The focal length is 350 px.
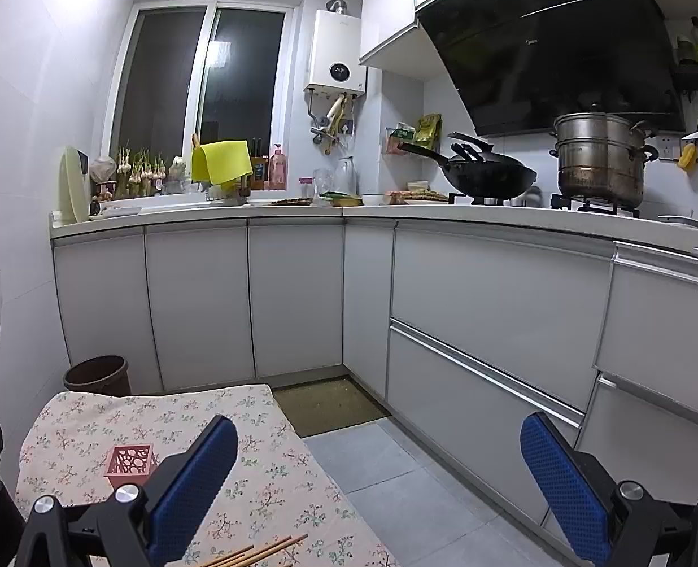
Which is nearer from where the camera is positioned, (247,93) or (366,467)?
(366,467)

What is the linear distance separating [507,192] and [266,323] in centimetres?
101.6

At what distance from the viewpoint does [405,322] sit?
3.523 feet

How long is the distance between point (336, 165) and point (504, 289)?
56.54 inches

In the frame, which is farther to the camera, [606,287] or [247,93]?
[247,93]

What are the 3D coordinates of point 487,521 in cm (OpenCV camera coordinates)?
(35.9, 62.3, 70.8)

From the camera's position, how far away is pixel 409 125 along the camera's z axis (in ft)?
5.659

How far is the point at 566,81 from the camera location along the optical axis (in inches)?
32.88

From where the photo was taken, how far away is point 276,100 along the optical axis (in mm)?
1842

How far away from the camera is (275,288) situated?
1.358 meters

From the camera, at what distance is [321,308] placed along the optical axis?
1.457 meters

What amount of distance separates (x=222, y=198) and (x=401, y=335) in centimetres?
109.6

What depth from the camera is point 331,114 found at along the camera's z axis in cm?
176.8

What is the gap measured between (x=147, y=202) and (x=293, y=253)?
897 millimetres

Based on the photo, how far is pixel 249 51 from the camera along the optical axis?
5.645ft

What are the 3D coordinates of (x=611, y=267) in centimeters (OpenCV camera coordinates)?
(40.8, -3.7, 43.4)

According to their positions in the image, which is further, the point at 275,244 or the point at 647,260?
the point at 275,244

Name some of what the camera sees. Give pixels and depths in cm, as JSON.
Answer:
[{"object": "grey floor tiles", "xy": [419, 512], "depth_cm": 77.0}, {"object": "holder", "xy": [130, 464], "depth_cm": 41.7}]
